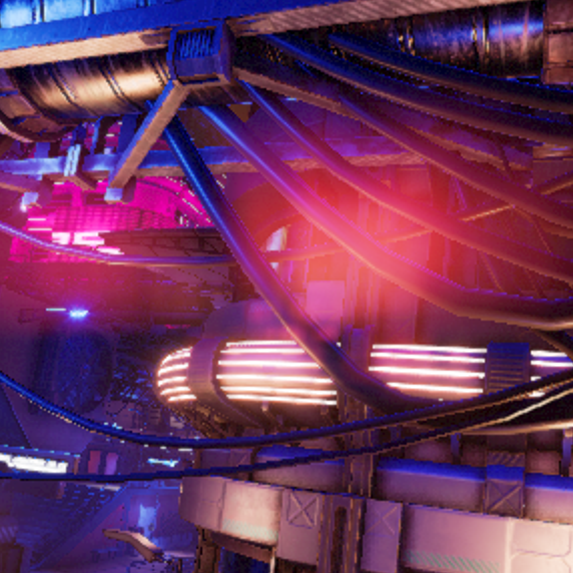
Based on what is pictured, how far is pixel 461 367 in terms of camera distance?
261 inches

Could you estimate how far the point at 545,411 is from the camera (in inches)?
149

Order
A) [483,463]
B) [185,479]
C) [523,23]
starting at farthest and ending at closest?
[185,479], [483,463], [523,23]

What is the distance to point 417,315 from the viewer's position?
24.4 ft

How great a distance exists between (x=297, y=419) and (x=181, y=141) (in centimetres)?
401

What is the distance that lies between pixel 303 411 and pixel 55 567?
36.8 m

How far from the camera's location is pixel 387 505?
6.86 metres

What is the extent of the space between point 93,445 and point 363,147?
53.6 m

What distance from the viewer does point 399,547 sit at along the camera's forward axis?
22.2ft

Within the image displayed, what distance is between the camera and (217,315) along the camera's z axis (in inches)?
370

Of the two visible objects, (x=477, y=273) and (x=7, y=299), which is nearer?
(x=477, y=273)

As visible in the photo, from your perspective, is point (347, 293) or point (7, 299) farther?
point (7, 299)

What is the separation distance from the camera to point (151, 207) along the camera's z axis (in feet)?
197

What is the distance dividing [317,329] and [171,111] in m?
2.05

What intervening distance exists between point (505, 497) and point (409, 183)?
392cm

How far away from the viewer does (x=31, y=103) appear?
230 inches

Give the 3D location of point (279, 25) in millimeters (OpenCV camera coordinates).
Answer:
(-39, -1654, 4220)

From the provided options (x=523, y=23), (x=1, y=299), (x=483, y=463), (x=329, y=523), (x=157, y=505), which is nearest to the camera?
(x=523, y=23)

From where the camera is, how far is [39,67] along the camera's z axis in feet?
18.2

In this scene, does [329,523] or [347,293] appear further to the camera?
[347,293]

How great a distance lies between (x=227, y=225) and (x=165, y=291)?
37501mm

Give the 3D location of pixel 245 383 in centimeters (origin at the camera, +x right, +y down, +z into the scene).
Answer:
(-49, 121, 770)

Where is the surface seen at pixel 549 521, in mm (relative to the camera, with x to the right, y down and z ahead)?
(2785, 2504, 6562)
